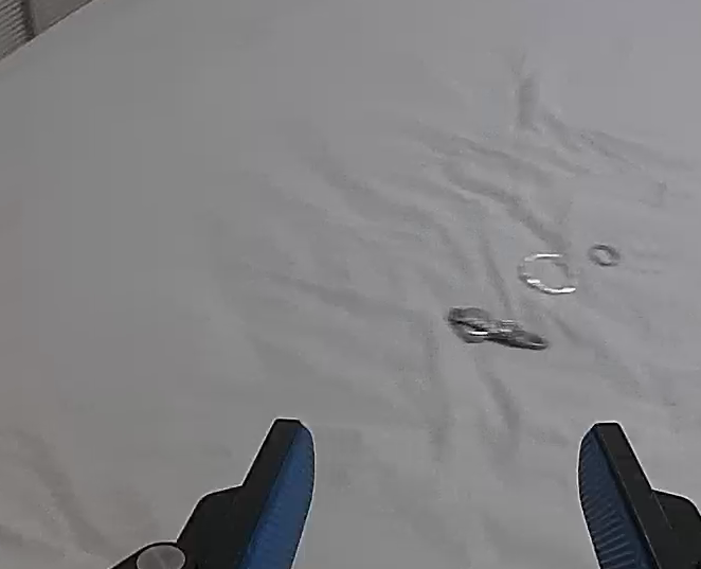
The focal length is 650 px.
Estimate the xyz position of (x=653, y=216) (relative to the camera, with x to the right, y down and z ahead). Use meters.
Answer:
(0.239, -0.054, 0.471)

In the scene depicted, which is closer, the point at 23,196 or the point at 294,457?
the point at 294,457

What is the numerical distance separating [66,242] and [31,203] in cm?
6.3

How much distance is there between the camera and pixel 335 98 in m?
0.581

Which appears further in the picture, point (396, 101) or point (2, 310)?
point (396, 101)

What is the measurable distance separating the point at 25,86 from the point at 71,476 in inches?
18.30

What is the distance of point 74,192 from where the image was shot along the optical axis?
0.477 m

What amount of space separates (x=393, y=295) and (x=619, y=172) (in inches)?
9.78

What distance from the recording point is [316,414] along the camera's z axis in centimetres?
34.7

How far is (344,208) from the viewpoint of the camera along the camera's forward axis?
1.532ft

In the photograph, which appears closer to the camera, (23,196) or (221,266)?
(221,266)

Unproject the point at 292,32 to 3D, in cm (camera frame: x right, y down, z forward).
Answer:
(-7.0, -27.8, 68.2)

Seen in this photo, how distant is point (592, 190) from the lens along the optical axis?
490 mm

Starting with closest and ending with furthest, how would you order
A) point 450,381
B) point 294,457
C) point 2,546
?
point 294,457 < point 2,546 < point 450,381

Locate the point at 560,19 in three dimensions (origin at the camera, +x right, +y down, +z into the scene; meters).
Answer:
(0.261, -0.341, 0.749)

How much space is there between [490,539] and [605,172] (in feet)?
1.118

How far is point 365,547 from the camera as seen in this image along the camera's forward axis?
0.965 feet

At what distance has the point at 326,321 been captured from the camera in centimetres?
39.4

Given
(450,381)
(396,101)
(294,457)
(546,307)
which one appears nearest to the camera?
(294,457)

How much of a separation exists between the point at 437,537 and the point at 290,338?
0.148 m

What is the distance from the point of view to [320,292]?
0.409 metres

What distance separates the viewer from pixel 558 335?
38.7 centimetres

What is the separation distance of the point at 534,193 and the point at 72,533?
1.304 ft
